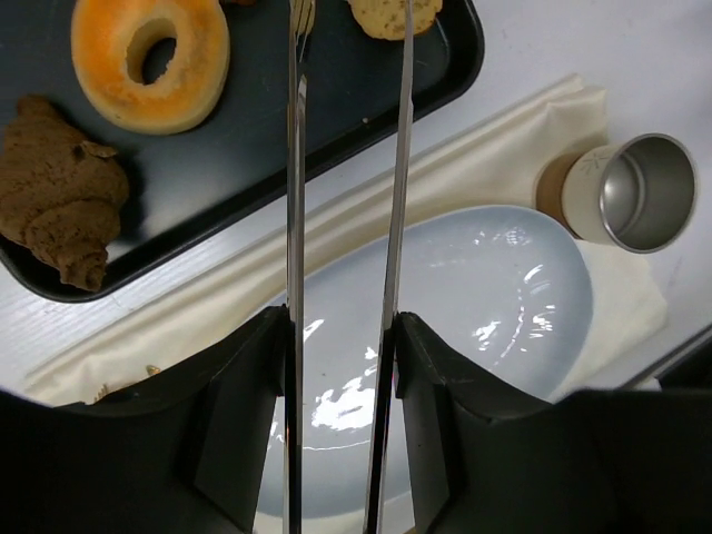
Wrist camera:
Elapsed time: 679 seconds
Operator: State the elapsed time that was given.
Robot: 679 seconds
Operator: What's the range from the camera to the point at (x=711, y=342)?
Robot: 0.425 metres
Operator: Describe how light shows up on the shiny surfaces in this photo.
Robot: Bright white reflections show on the glossy plate.
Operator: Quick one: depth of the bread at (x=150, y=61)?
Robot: 0.271 metres
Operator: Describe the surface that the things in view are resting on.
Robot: They are on a white surface, partly covered by a cream-coloured cloth.
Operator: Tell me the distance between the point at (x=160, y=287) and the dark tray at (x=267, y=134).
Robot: 0.128 metres
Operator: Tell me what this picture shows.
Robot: A gripper with two long, thin metal fingers is held over a pale oval plate, with a dark tray of bread and pastries at the upper left and a cup on its side at the right.
